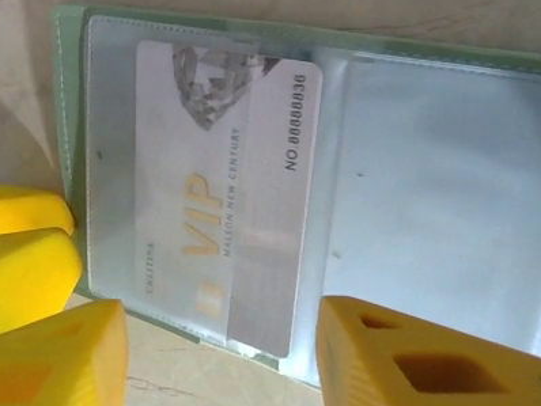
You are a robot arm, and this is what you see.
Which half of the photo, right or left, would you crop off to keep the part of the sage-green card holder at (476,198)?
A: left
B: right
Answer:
A
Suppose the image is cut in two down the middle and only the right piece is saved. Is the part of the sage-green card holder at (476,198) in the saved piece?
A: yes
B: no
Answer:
A
